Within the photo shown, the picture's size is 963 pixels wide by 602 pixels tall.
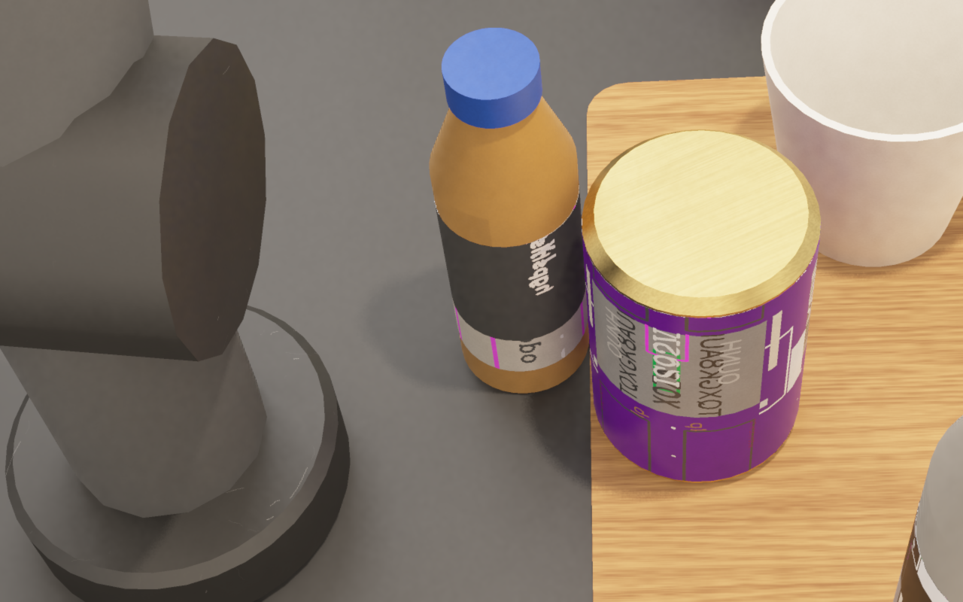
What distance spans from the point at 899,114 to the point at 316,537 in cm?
28.0

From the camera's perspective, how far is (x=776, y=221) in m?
0.499

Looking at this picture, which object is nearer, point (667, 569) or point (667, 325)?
point (667, 325)

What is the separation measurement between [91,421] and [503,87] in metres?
0.161

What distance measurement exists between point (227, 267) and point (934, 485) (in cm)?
20.3

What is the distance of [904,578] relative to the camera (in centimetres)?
44.8

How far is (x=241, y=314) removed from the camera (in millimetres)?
481

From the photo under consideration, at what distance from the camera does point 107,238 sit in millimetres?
413

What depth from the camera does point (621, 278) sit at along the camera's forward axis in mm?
494

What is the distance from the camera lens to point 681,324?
0.491 m

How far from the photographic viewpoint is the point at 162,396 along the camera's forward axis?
1.625 feet

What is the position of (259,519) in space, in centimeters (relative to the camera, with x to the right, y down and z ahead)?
(-7.4, 7.3, 54.2)

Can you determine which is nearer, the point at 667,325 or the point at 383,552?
the point at 667,325

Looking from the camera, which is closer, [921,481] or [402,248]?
[921,481]

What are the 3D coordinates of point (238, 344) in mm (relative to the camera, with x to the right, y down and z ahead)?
(-79, 14, 528)

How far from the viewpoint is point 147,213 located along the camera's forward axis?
40.9 centimetres

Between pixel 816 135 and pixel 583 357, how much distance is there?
12.0 centimetres
